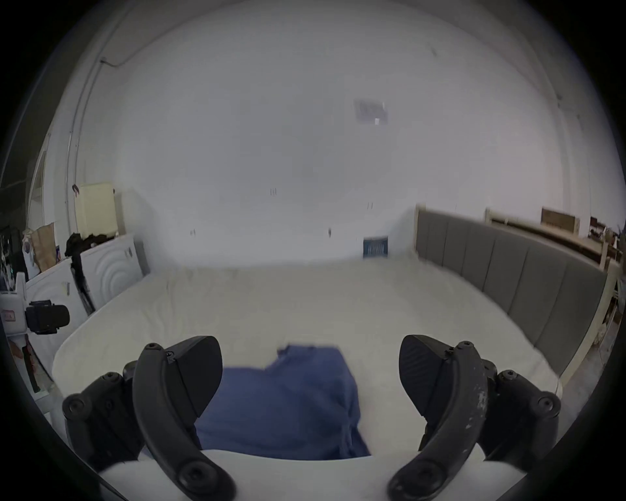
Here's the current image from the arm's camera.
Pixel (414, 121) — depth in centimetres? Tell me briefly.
The camera is 96.6 centimeters from pixel (414, 121).
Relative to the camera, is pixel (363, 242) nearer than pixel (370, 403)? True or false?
False
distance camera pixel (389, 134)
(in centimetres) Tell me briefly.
Somewhere near 100.6 centimeters.
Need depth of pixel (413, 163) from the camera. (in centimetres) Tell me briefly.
About 106.1 centimeters.
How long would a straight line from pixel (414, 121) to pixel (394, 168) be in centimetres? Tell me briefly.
Estimated: 42.0 centimeters.
